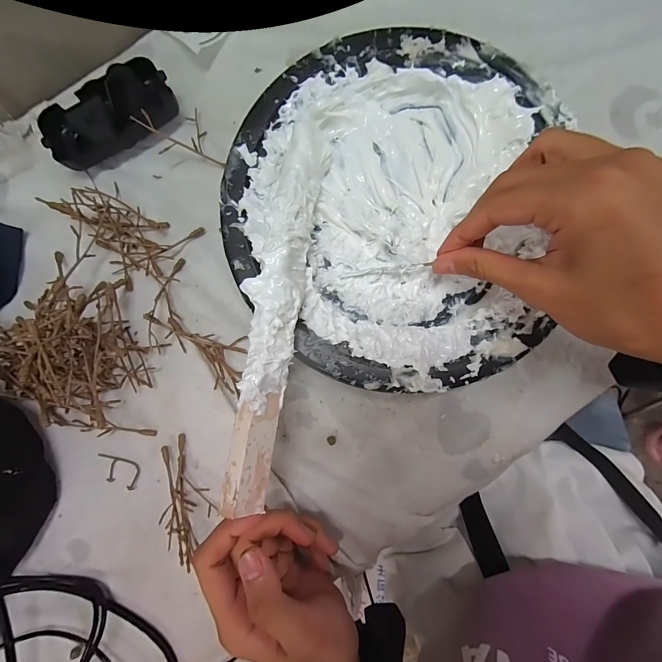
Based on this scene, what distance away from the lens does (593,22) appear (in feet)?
0.976

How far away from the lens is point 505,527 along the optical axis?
1.035 ft

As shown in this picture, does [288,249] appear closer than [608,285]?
No

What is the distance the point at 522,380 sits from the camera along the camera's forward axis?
25.9cm

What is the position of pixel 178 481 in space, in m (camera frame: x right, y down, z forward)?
(-0.124, 0.123, 0.257)

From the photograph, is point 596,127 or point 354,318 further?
point 596,127

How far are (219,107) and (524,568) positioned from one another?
0.498 m

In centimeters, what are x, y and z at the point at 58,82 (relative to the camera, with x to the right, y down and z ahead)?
(-26.8, -24.5, 31.0)

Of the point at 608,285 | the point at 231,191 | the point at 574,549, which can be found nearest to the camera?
the point at 608,285

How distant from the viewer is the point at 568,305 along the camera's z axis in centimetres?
16.1

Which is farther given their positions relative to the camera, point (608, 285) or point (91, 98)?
point (91, 98)

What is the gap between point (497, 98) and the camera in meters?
0.231

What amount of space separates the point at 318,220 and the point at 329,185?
30 millimetres

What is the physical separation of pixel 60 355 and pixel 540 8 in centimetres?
53.2

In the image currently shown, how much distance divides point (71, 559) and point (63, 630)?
0.172 ft

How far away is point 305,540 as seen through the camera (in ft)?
0.729

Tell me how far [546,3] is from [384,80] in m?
0.222

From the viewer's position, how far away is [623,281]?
0.457 feet

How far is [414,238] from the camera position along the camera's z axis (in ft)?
0.794

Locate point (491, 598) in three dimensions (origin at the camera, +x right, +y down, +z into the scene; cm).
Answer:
(12.8, 21.3, 25.1)

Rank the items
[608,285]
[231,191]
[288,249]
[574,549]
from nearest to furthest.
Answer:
[608,285] < [288,249] < [231,191] < [574,549]

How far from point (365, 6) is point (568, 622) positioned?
1.780ft

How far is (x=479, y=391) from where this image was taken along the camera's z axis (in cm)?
26.3
